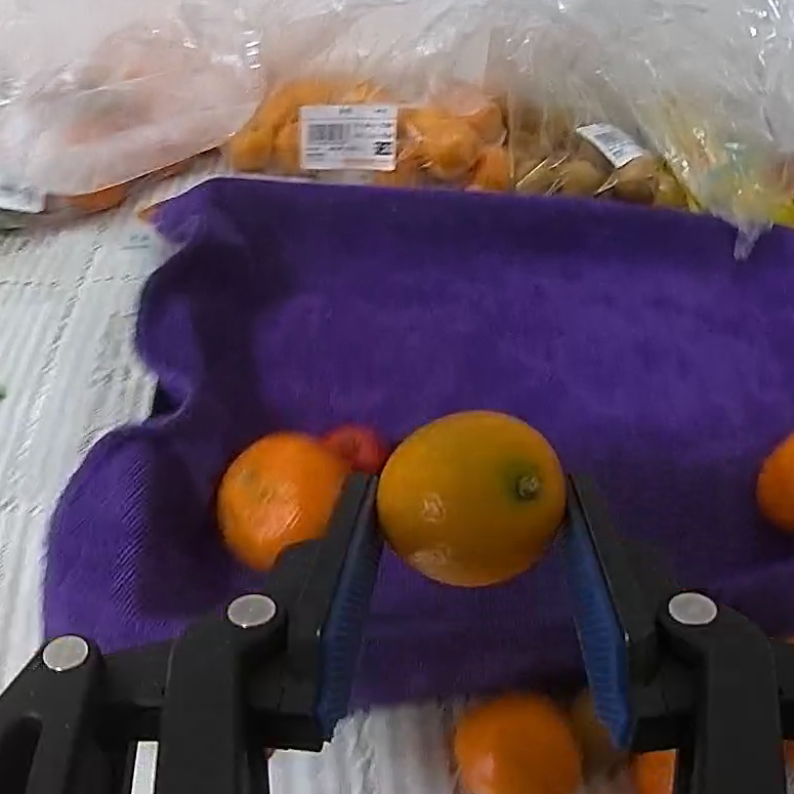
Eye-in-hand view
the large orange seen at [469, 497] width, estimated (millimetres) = 32
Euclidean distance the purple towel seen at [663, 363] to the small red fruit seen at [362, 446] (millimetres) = 152
